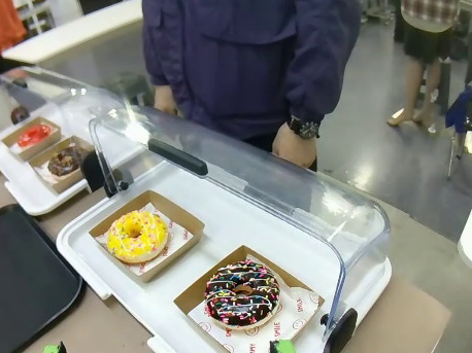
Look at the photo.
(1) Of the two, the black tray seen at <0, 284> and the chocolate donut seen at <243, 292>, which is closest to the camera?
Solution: chocolate donut
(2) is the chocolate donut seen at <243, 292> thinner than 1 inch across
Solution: No
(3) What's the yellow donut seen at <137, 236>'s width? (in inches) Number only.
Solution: 3.7
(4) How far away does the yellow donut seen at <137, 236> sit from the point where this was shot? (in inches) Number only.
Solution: 22.3
